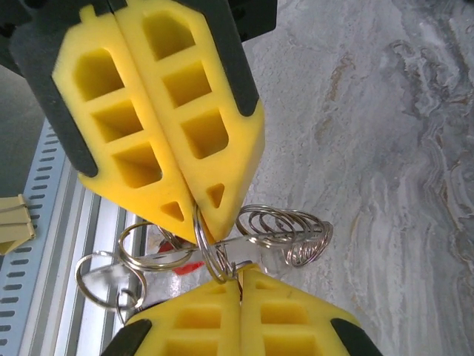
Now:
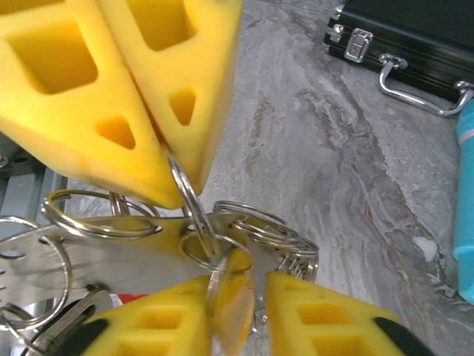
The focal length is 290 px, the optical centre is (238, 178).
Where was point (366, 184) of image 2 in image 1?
[450, 161]
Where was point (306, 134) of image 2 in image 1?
[388, 98]
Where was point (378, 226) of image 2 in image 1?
[451, 210]
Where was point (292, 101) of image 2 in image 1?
[378, 56]
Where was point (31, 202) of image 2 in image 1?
hidden
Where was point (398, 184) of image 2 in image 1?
out of view
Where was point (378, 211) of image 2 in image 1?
[457, 193]
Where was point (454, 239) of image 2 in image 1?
out of view
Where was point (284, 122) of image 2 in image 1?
[365, 82]
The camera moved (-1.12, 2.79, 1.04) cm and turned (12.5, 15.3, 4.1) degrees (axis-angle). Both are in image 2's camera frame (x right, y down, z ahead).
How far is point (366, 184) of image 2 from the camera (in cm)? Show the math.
Match in image 1: (450, 161)
Lens distortion: small
Without the rotation = (450, 161) rotated by (-12.5, -15.3, -4.1) degrees = (350, 212)
Disparity in y = 212 − 184 = 28 px
Pixels from centre = 212 − 178 = 34 px
Depth = (focal length × move down − pixels from centre × move ahead) ÷ disparity = (290 × 2.79 − 34 × 1.04) ÷ 28 = (809.1 − 35.36) ÷ 28 = 773.74 ÷ 28 = 27.6 cm
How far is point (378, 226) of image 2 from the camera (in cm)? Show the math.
Match in image 1: (451, 210)
Lens distortion: small
Without the rotation = (451, 210) rotated by (-12.5, -15.3, -4.1) degrees = (358, 256)
Disparity in y = 256 − 226 = 30 px
Pixels from centre = 256 − 178 = 78 px
Depth = (focal length × move down − pixels from centre × move ahead) ÷ disparity = (290 × 2.79 − 78 × 1.04) ÷ 30 = (809.1 − 81.12) ÷ 30 = 727.98 ÷ 30 = 24.3 cm
